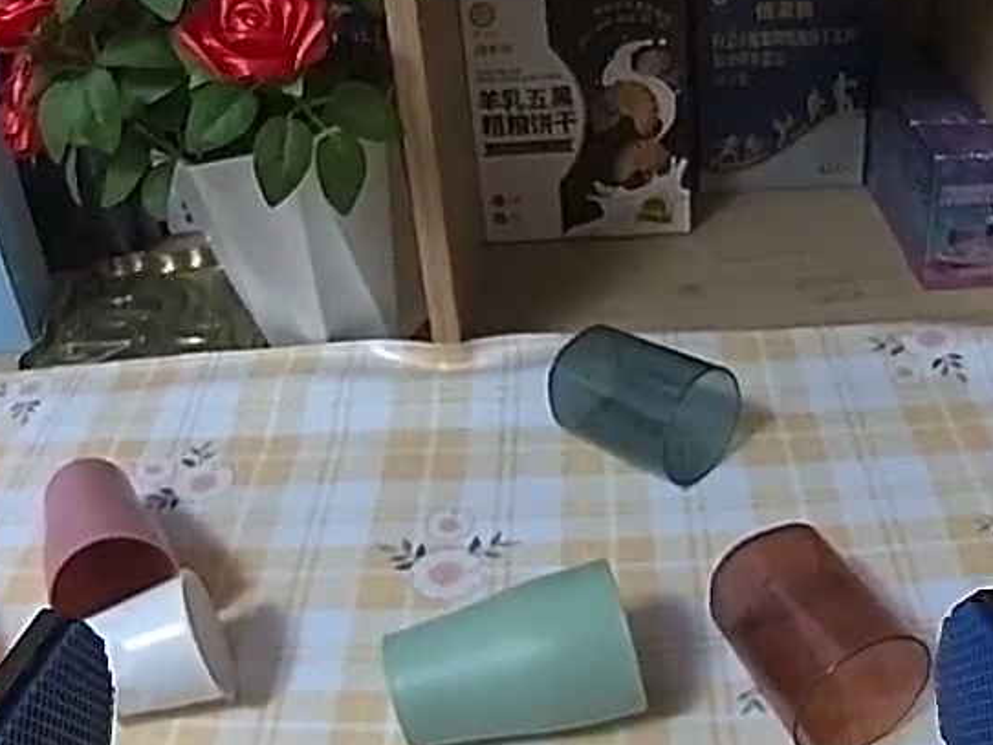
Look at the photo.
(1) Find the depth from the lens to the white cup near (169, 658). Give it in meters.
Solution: 0.490 m
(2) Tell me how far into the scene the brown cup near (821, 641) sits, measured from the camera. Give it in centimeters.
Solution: 44.9 cm
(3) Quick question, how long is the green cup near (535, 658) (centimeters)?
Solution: 10.5 cm
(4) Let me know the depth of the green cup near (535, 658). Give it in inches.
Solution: 18.4 in
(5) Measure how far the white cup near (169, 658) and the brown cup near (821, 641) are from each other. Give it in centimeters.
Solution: 29.0 cm
